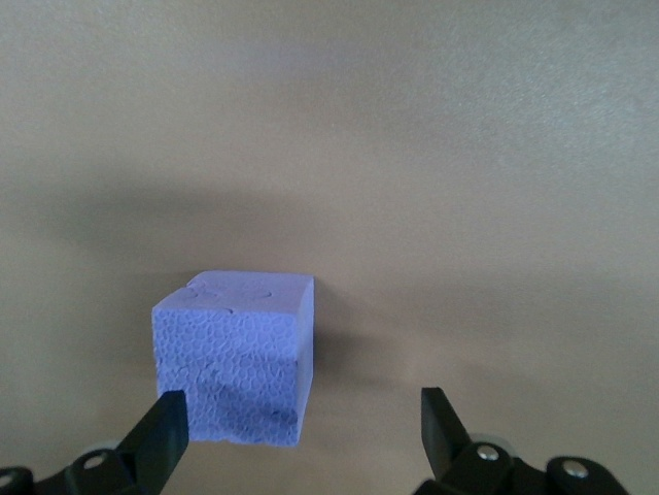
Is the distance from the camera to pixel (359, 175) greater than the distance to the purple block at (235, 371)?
Yes.

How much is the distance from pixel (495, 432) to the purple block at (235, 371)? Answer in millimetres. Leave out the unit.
153

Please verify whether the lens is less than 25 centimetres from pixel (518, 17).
Yes.

